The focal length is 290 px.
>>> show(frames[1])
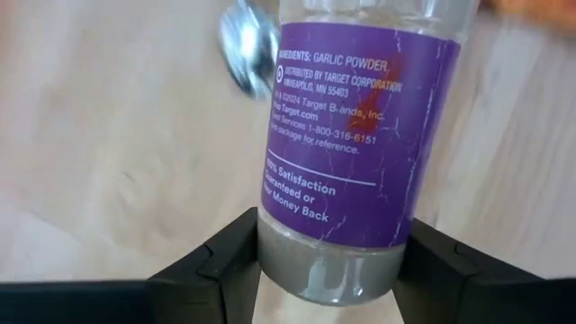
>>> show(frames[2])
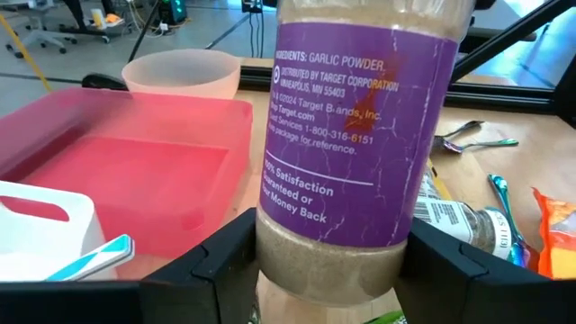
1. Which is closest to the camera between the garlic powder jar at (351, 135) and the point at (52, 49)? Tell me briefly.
I'd say the garlic powder jar at (351, 135).
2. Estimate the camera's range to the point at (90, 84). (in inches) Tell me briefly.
That's 18.5 in.
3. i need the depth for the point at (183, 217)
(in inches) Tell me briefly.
8.5 in, roughly.
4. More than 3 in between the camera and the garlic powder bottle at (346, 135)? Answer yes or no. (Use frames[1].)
no
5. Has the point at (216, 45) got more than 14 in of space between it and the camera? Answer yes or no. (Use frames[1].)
no
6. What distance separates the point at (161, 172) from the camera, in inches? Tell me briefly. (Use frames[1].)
Roughly 7.7 in from the viewpoint.
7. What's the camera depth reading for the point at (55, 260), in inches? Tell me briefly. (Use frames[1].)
About 8.4 in.
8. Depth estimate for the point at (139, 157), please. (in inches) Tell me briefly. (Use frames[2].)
The depth is 14.4 in.
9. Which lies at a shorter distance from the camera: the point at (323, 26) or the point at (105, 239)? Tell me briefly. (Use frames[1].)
Should be the point at (323, 26).
